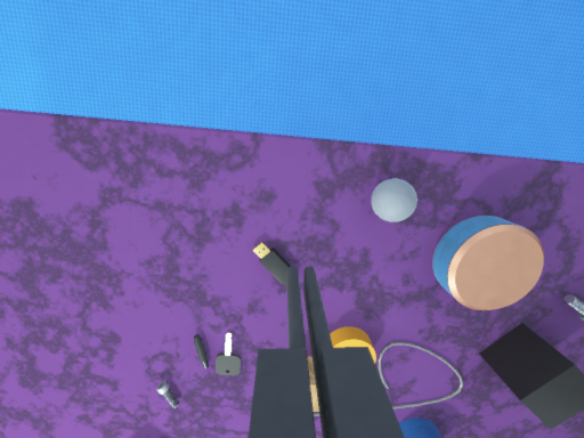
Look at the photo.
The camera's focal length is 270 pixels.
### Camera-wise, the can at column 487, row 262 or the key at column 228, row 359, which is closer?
The can.

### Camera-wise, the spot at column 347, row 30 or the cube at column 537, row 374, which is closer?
The cube at column 537, row 374.

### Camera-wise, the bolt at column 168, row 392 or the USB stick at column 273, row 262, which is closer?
The USB stick.

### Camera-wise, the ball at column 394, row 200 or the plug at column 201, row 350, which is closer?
The ball.

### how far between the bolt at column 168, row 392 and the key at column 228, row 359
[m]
Around 0.079 metres, point to point.

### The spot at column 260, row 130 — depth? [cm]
Depth: 101.9 centimetres.

